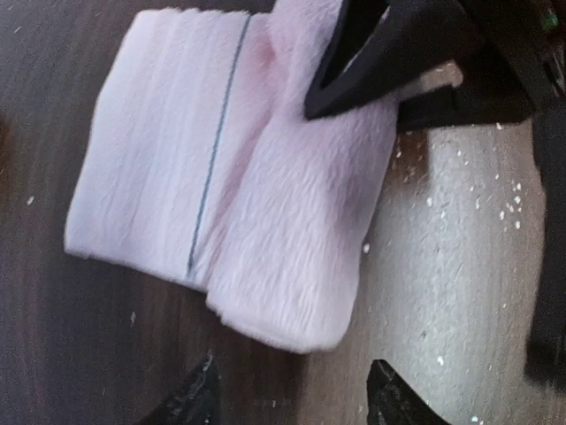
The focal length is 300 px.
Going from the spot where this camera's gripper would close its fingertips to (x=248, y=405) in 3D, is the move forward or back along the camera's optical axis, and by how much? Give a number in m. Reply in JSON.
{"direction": "forward", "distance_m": 0.036}

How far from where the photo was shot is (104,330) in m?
0.14

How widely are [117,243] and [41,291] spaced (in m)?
0.07

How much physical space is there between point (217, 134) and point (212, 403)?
0.398 feet

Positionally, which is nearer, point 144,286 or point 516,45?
point 516,45

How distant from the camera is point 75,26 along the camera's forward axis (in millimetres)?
170

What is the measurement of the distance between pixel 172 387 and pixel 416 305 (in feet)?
0.43

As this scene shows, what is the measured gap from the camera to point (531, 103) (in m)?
0.07

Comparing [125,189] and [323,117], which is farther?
[125,189]

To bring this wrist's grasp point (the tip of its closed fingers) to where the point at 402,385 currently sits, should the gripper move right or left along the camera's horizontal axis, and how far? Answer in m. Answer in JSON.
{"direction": "right", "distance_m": 0.031}

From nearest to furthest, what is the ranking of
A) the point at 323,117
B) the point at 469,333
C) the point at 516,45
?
the point at 516,45, the point at 323,117, the point at 469,333

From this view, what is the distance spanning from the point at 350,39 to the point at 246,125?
0.07 meters

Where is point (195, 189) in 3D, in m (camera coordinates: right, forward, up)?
(-0.047, 0.141, 0.015)

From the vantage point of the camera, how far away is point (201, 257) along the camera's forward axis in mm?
137

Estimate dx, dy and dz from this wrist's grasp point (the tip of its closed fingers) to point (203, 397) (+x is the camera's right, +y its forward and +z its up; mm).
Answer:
(-27, -17, 1)

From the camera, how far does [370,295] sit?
0.14 meters

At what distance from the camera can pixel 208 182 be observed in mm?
141

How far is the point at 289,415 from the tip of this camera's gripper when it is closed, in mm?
56

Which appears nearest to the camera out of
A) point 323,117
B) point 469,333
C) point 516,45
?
point 516,45

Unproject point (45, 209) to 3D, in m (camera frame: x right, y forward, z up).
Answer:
(-0.157, 0.146, 0.008)

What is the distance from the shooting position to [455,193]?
142 millimetres

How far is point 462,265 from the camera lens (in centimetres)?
13.7

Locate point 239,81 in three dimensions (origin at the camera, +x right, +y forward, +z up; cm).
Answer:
(-2.8, 14.9, 7.6)

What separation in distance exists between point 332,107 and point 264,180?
3.5cm

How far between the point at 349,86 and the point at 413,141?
75 mm

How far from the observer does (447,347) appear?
131 mm
